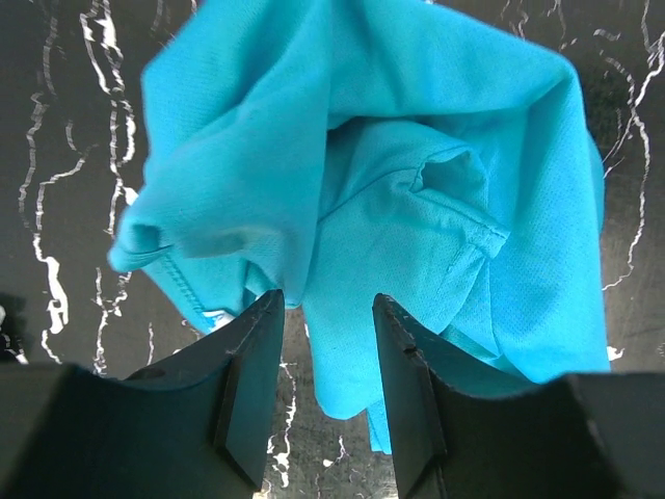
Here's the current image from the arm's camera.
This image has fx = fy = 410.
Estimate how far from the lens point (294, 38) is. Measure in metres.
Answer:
0.134 metres
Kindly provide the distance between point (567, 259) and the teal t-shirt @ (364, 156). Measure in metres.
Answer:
0.100 metres
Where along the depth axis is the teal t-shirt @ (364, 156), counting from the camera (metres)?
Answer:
0.176 metres
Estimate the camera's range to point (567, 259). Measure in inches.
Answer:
6.9 inches
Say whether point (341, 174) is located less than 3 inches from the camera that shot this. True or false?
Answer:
false
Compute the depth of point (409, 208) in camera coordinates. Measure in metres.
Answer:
0.169 metres
